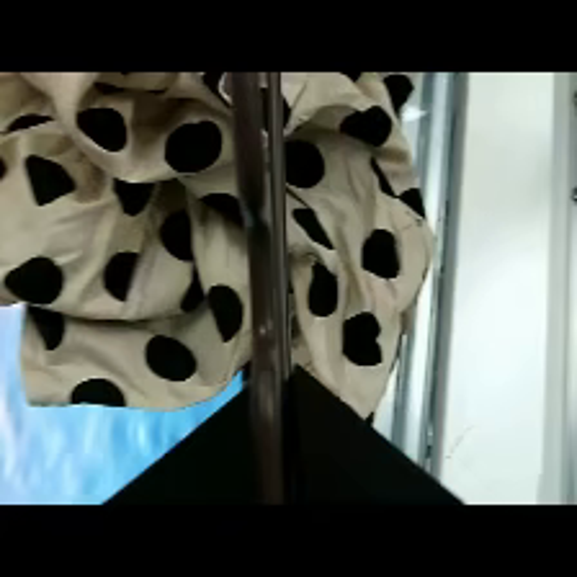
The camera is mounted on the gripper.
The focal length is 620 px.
Is the surface at (227, 439) less than 0.1 m from the camera? Answer: Yes.
depth from camera for the surface at (16, 158)
Give it in metres. Answer: 0.295 m, roughly.
distance from camera to the surface at (117, 88), in metres? Answer: It's roughly 0.295 m from the lens.
distance from camera to the surface at (179, 282), in metres? Answer: Depth: 0.332 m.
Measure the surface at (63, 197) to the surface at (117, 88), straight line. Give it in metres. Answer: The distance is about 0.058 m.
Depth to the surface at (50, 364), please. Give it in metres. Answer: Estimated at 0.330 m.
Taking 0.2 m as the threshold, is the surface at (63, 197) beyond it from the camera? Answer: Yes.
Camera-to-surface at (47, 124) range, in metres? Answer: Estimated at 0.295 m.
